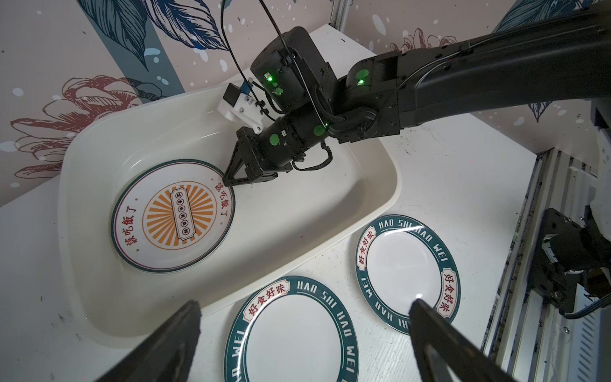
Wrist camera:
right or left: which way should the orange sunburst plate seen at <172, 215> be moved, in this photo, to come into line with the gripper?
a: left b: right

b: right

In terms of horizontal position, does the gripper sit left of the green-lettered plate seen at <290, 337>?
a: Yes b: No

b: No

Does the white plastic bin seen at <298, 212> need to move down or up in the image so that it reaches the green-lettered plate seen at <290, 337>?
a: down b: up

a: down

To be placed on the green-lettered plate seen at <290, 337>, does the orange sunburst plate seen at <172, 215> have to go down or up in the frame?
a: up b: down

b: down

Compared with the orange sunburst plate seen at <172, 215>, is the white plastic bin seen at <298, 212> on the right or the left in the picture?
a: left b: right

b: right

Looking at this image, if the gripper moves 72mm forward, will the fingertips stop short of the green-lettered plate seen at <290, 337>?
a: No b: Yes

b: Yes

